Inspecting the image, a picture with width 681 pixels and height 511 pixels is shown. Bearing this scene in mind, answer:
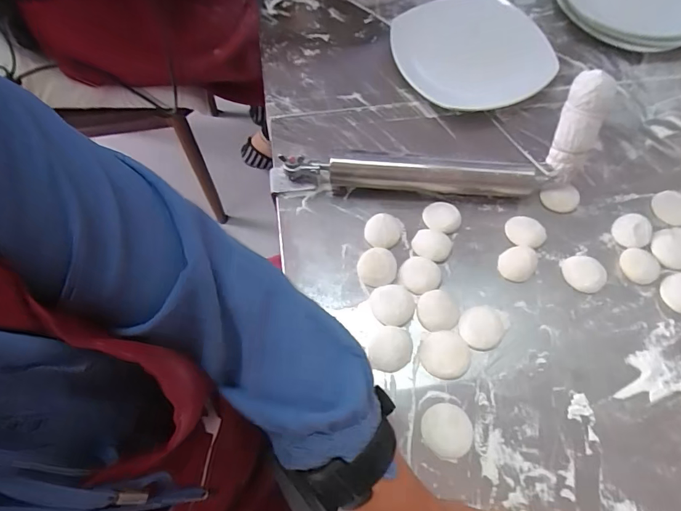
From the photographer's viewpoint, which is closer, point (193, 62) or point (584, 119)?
point (584, 119)

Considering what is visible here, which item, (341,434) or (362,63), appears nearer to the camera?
(341,434)

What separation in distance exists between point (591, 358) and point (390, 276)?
0.631ft

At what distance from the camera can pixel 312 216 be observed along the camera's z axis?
463mm

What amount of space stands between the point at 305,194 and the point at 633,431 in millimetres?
364

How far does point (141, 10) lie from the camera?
0.626m

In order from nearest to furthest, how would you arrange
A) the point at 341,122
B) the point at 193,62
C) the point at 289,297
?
1. the point at 289,297
2. the point at 341,122
3. the point at 193,62

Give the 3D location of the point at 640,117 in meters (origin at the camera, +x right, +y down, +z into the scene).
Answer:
(0.339, -0.156, 0.508)

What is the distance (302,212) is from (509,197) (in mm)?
214

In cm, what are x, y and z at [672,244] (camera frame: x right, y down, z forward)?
(32.6, -1.1, 44.1)

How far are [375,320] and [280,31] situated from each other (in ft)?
1.257

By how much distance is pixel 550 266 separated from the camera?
0.437 meters

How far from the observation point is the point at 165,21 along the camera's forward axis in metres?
0.645

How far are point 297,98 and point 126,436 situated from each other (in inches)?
15.84

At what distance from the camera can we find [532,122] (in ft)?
1.679

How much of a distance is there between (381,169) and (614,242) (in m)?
0.241

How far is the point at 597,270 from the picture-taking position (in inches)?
16.81

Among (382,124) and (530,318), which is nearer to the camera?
(530,318)

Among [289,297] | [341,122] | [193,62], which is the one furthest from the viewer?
[193,62]

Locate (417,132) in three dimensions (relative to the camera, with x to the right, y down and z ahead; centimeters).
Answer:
(8.5, -13.6, 49.7)

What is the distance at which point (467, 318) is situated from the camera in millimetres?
406

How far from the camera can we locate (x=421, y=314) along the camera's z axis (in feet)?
1.343

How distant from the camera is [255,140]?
1.046 metres
